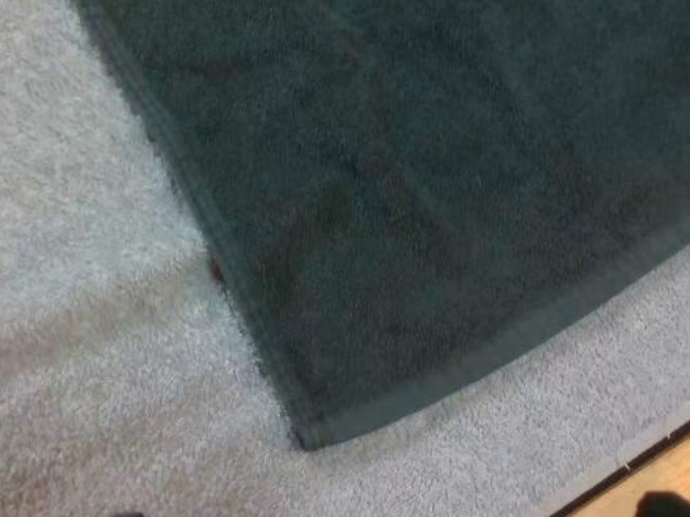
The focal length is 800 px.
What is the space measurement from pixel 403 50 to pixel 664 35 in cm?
12.2

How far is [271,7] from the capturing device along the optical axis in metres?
0.328

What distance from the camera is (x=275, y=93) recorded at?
0.321 metres

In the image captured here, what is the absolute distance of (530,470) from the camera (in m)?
0.313

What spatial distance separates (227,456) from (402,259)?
0.330 ft

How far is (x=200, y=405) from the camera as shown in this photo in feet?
0.972

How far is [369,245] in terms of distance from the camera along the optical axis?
12.46 inches

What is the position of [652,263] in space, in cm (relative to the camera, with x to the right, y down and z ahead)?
(13.1, 0.2, 33.9)

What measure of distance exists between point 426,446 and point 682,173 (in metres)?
0.166

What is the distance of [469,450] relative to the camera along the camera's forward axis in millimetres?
310

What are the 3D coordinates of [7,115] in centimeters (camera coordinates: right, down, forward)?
(-12.6, -5.3, 30.3)

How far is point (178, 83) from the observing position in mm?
315

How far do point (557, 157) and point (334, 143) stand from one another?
0.315ft

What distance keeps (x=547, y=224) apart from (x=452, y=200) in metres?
0.042

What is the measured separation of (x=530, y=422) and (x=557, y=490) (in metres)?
0.027

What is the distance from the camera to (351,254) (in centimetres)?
31.4

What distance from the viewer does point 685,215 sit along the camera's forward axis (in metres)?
0.346

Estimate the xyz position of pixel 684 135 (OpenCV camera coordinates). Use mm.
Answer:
(150, -55, 353)
